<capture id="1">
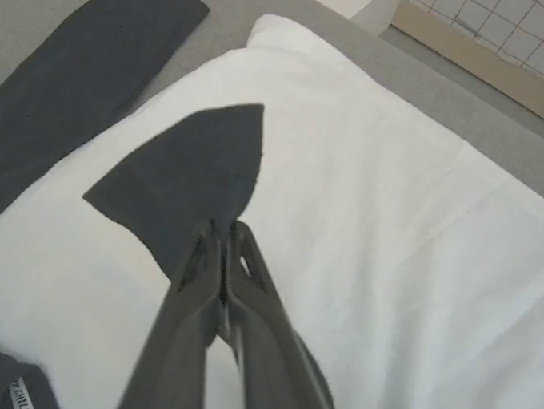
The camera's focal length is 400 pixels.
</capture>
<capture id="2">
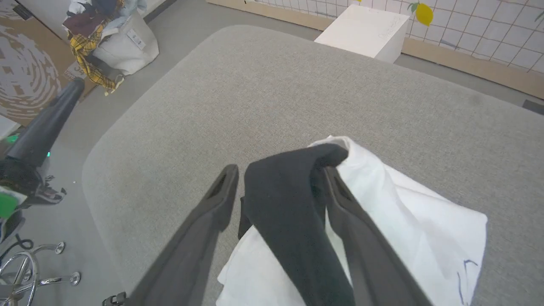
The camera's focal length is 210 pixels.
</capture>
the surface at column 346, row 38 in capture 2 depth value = 0.68 m
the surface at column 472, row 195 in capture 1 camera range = 0.29 m
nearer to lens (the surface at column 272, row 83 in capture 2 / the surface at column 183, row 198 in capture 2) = the surface at column 183, row 198 in capture 2
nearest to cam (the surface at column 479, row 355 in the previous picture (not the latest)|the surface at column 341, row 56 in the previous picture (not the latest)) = the surface at column 479, row 355 in the previous picture (not the latest)
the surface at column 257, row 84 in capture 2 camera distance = 0.35 m
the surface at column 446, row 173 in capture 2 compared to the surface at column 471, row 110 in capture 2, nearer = the surface at column 446, row 173 in capture 2
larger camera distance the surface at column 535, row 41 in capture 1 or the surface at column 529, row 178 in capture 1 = the surface at column 535, row 41 in capture 1
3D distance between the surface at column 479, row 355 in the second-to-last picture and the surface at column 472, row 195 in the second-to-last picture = 0.11 m
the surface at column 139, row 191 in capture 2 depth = 0.32 m
